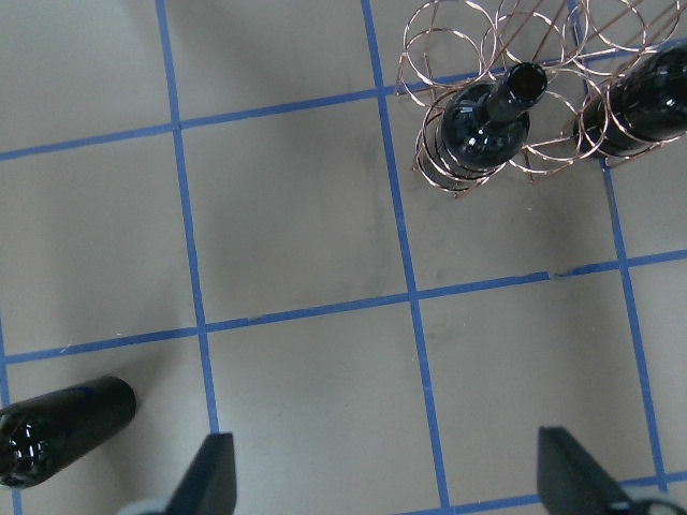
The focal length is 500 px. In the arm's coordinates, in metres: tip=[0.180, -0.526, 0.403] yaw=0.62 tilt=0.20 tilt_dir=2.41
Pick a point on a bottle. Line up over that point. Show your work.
Bottle: at (48, 429)
Going straight down, the gripper lands at: (374, 346)
Gap right in the picture ~ -0.277 m
Gap up in the picture ~ -0.056 m
Picture right, in the arm's axes = (cos(yaw), sin(yaw)) = (cos(0.62), sin(0.62)) = (0.814, 0.581)
Picture up, in the arm's axes = (-sin(yaw), cos(yaw)) = (-0.581, 0.814)
Move = gap right * picture right + gap up * picture up = -0.277 * (0.814, 0.581) + (-0.056) * (-0.581, 0.814) = (-0.193, -0.207) m
Target = tip + move = (0.180, -0.526) + (-0.193, -0.207) = (-0.013, -0.733) m
Distance to move = sqrt((-0.193)**2 + (-0.207)**2) = 0.283 m
Lined up already (within 0.02 m)? 0.283 >= 0.02, so no
